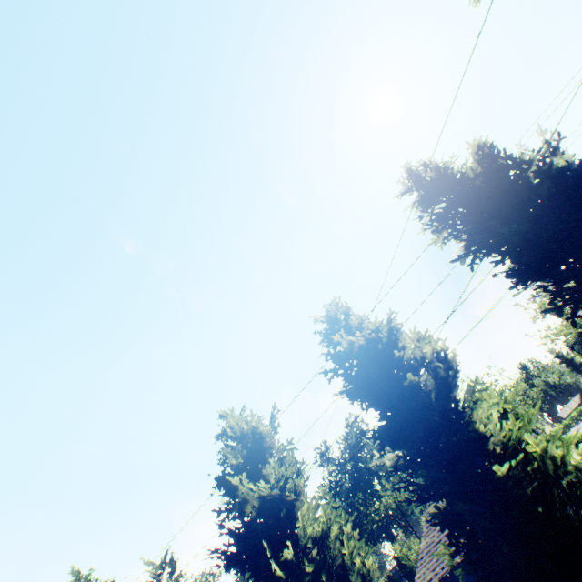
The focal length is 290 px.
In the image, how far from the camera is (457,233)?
831 centimetres

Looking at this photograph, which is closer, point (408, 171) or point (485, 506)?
point (485, 506)

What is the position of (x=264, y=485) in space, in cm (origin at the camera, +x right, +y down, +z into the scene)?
(-74, 535, 802)

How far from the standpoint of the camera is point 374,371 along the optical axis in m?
7.98

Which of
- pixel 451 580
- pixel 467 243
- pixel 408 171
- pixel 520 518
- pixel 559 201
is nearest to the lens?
pixel 520 518

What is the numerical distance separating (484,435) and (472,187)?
6.09 m

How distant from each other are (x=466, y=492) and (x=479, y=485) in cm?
55

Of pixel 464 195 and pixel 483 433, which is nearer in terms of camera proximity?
pixel 483 433

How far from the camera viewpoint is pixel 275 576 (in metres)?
8.16

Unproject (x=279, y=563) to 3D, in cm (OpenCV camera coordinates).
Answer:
(-29, 689, 736)

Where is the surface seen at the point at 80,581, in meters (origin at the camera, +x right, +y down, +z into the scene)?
(-9.63, 13.29, 13.31)

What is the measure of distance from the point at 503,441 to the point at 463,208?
6.18m

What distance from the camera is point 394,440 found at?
697 centimetres

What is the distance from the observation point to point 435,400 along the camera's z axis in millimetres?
6809

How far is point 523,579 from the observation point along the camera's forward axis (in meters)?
4.69

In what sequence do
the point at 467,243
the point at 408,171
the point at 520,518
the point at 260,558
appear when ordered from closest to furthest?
the point at 520,518, the point at 260,558, the point at 467,243, the point at 408,171

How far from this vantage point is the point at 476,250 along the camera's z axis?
26.5ft

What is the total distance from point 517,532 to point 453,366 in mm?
3354

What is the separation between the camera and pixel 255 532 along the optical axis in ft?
26.5

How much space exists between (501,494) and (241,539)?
675 centimetres

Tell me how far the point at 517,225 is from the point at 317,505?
9.30 m

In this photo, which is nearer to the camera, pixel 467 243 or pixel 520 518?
pixel 520 518

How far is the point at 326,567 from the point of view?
813cm
